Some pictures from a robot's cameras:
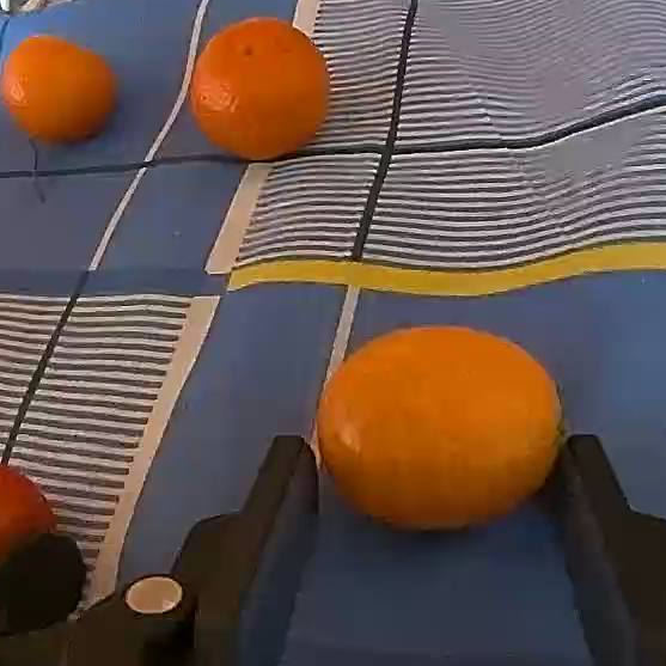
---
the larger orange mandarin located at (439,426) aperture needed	0.039 meters
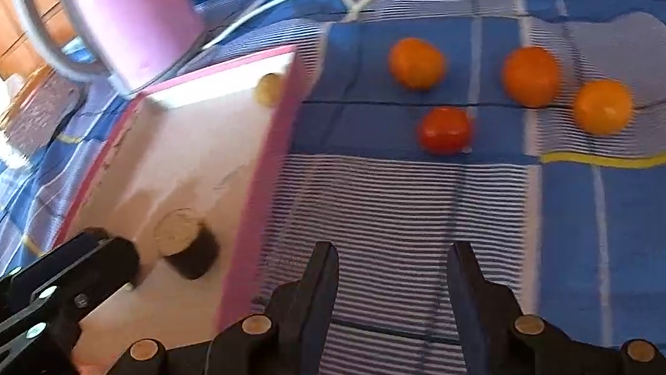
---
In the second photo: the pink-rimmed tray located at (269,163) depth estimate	0.224 meters
